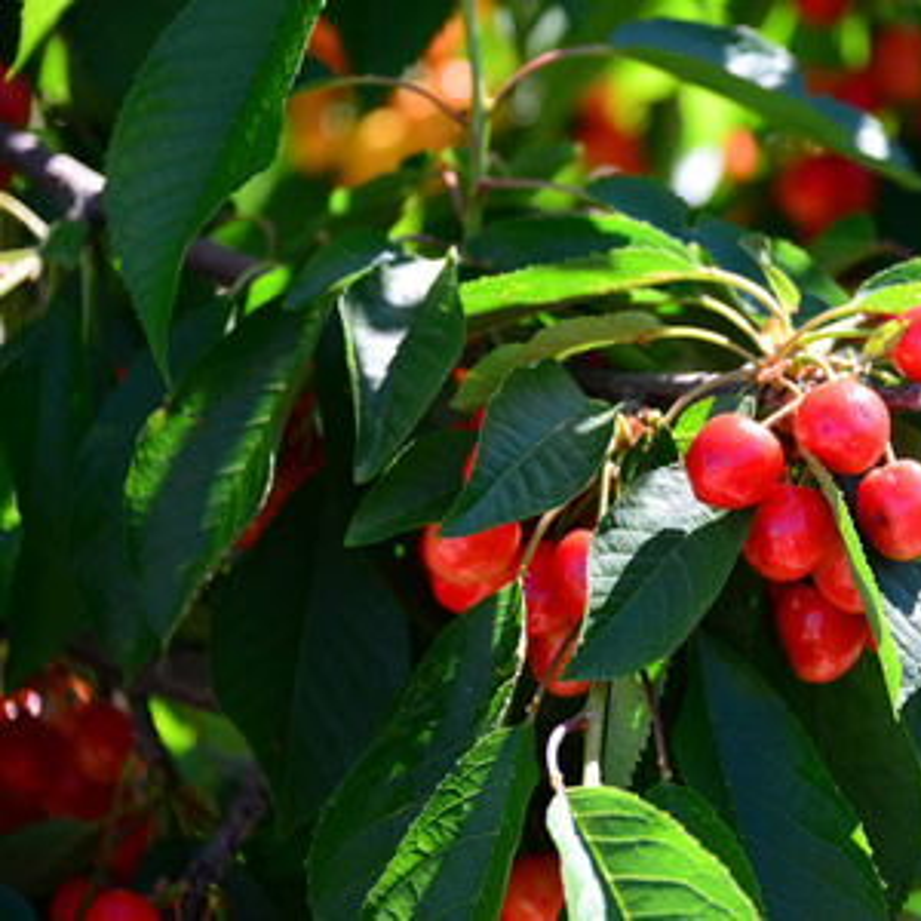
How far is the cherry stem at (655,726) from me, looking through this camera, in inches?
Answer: 19.2
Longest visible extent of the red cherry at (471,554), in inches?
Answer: 0.8
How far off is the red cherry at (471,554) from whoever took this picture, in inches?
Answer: 19.9
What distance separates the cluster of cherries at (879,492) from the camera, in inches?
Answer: 19.0
